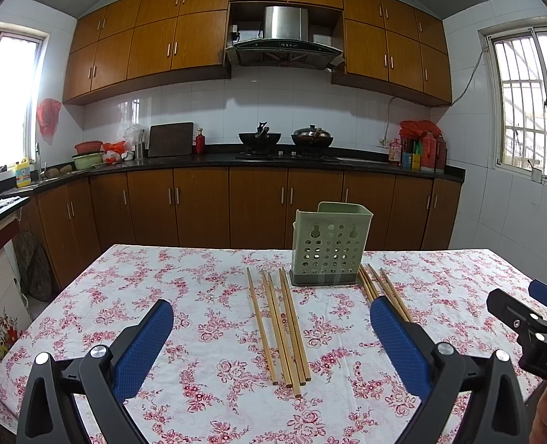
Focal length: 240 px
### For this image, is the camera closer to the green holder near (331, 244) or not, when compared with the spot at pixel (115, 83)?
yes

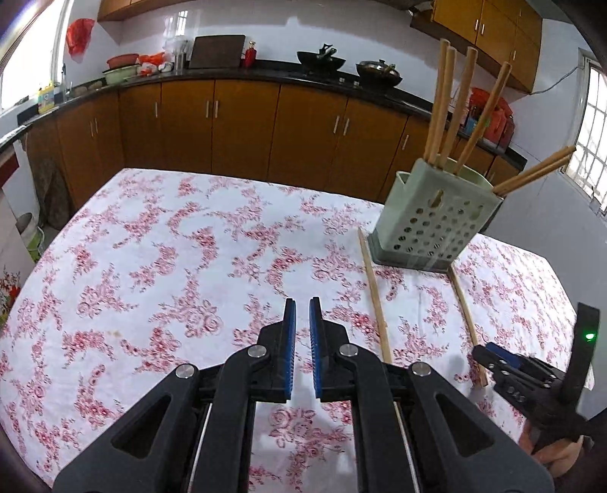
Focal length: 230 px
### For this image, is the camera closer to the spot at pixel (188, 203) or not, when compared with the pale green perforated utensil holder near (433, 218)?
no

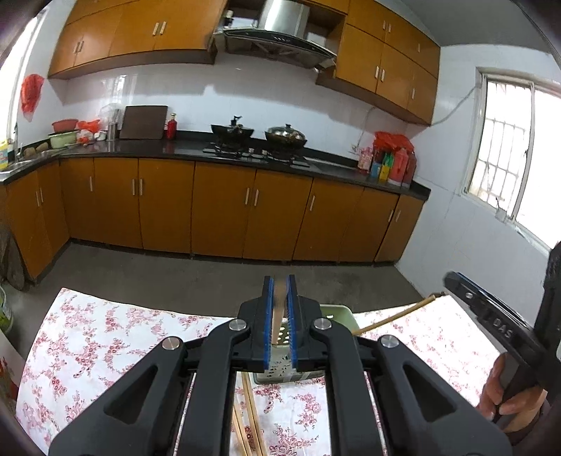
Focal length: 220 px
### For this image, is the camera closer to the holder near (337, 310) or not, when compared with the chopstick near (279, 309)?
no

